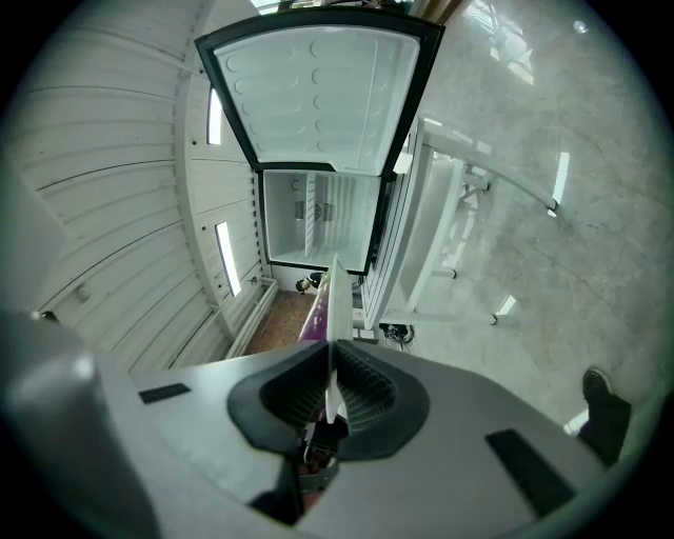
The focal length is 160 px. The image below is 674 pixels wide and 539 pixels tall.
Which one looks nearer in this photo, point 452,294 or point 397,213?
point 397,213

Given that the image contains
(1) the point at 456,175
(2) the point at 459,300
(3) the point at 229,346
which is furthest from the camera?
(3) the point at 229,346

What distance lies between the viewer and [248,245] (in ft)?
10.571

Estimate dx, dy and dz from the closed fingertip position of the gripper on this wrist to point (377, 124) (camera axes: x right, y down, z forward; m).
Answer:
(0.104, -0.388, 0.189)

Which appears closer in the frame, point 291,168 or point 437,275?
point 291,168

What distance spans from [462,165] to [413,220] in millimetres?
277

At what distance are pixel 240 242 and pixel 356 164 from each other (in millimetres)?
3212

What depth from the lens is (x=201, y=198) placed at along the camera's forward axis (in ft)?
5.634

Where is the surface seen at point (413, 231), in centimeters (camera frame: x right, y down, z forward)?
(24.4, -11.3, 47.0)

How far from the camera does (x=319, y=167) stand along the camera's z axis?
17.64 inches

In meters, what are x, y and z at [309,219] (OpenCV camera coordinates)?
(-0.117, -0.203, 0.665)

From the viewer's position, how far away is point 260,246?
3.732 m

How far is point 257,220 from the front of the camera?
3.398 meters

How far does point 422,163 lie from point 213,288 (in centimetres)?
277.5

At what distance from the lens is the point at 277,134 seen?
1.133ft

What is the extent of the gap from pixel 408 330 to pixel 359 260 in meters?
1.396

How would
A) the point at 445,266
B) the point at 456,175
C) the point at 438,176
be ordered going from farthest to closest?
1. the point at 445,266
2. the point at 438,176
3. the point at 456,175

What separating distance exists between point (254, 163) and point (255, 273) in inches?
146.17

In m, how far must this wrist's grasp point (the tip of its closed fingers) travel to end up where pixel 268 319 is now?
4.017

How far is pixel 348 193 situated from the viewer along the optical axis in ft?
2.365

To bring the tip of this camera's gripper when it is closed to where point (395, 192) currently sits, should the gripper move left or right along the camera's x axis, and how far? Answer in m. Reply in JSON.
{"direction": "right", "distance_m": 0.207}

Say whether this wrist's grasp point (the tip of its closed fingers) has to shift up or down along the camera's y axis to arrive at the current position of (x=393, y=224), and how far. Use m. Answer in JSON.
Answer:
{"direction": "up", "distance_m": 0.191}

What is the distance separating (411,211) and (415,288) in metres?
0.396

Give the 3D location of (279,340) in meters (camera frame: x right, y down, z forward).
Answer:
(-1.233, 1.614, 3.178)

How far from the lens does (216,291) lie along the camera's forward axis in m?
2.137

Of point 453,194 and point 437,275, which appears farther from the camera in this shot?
point 437,275

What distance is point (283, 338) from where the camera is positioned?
10.594ft
